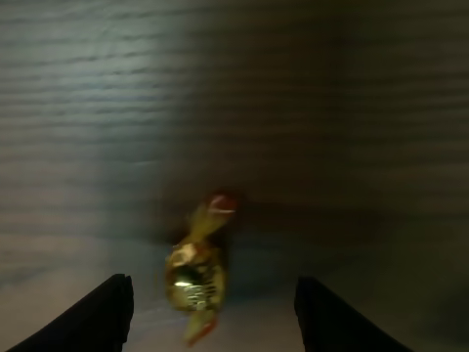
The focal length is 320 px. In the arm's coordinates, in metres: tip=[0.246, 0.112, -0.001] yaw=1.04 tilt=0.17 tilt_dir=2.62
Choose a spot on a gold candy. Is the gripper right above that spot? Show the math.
Gold candy: at (195, 274)
Spot straight below the gripper: (219, 268)
Offset right in the picture ≈ -0.008 m
Offset up in the picture ≈ -0.001 m
Picture right, in the arm's axes = (cos(yaw), sin(yaw)) = (cos(1.04), sin(1.04)) = (0.506, 0.862)
Picture up, in the arm's axes = (-sin(yaw), cos(yaw)) = (-0.862, 0.506)
Move = offset right × picture right + offset up × picture up = -0.008 × (0.506, 0.862) + (-0.001) × (-0.862, 0.506) = (-0.003, -0.007) m
Target = tip + move = (0.246, 0.112) + (-0.003, -0.007) = (0.243, 0.105) m
Distance to move = √((-0.003)² + (-0.007)²) = 0.008 m
Lined up (within 0.02 m)? 0.008 < 0.02, so yes
